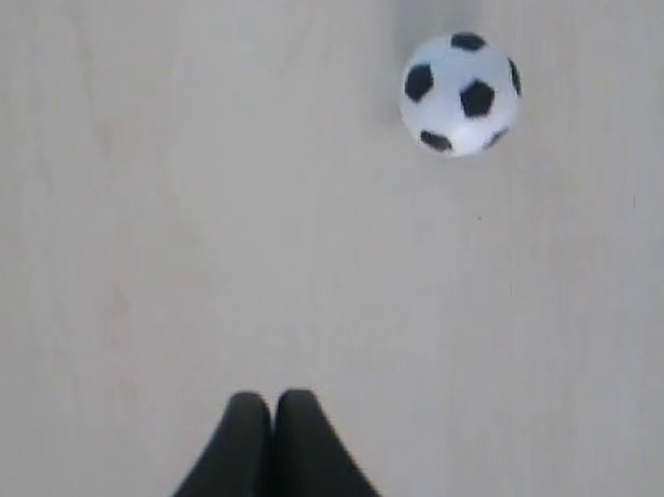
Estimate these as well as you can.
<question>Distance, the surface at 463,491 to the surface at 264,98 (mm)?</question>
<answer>150 mm</answer>
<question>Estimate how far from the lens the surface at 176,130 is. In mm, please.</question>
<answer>236 mm</answer>
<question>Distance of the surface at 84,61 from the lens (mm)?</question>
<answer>227 mm</answer>
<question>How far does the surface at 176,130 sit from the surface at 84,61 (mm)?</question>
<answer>33 mm</answer>
